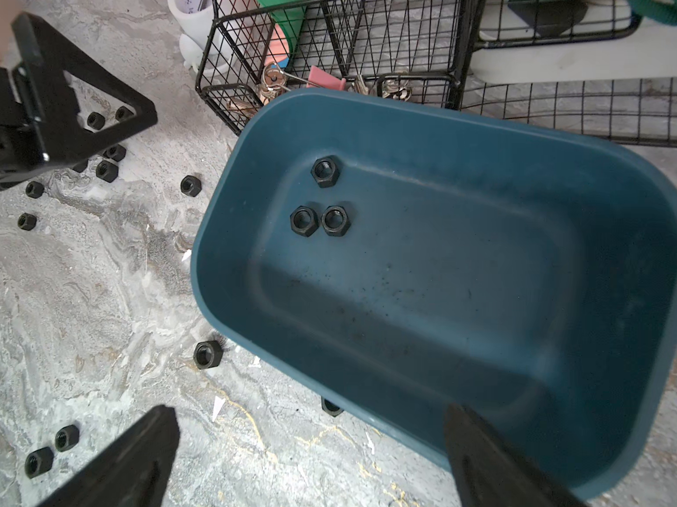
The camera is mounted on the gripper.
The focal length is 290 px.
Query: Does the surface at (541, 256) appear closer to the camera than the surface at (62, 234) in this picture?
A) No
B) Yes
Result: B) Yes
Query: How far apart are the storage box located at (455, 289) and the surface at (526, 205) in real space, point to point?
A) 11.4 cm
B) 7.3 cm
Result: B) 7.3 cm
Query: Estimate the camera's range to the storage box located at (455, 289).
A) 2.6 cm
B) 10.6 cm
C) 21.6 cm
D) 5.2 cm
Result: C) 21.6 cm
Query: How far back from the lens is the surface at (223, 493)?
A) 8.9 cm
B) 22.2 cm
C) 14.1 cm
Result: B) 22.2 cm
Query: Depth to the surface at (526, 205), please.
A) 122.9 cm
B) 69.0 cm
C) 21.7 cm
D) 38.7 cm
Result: C) 21.7 cm
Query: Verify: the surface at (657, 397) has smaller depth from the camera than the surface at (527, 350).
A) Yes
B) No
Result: A) Yes
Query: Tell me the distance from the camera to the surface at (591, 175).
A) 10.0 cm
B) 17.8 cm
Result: B) 17.8 cm
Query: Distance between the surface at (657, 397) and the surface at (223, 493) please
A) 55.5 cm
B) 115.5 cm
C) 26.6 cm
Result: C) 26.6 cm
